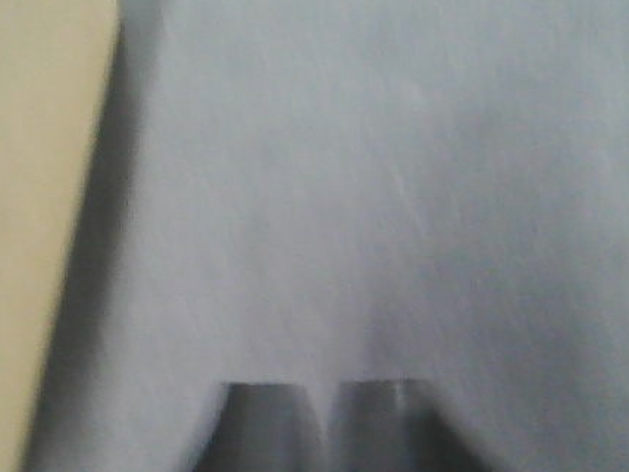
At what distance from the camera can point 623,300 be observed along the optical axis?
0.312 metres

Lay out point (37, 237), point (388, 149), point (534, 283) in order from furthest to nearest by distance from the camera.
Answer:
point (388, 149) → point (534, 283) → point (37, 237)

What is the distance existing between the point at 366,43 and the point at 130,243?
15.9 cm

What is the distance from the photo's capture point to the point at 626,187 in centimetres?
33.2

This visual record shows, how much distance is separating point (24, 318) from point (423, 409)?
219 millimetres

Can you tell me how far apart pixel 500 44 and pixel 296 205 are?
0.442 feet

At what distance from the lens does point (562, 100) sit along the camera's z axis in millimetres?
356

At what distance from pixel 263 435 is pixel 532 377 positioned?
230 millimetres

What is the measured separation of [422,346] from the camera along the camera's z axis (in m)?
0.314

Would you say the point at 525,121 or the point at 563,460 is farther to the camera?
the point at 525,121

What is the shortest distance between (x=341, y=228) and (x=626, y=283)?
0.416 feet

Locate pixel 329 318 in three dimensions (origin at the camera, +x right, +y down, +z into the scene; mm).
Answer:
(7, 37, 325)

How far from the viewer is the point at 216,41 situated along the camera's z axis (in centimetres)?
38.7

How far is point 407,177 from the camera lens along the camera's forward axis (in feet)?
1.137

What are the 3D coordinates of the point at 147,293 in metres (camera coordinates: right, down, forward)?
(-0.078, 0.027, 0.340)

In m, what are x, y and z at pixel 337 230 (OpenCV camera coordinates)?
(0.011, -0.003, 0.341)

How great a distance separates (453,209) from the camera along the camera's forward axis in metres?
0.338

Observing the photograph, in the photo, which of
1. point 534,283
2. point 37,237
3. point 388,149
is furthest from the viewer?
point 388,149

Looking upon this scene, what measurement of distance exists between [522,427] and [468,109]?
154 mm

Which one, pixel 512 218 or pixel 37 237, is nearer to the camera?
pixel 37 237

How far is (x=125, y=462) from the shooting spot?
30.6cm

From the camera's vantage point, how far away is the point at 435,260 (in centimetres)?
33.0

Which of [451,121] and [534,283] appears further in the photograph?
[451,121]
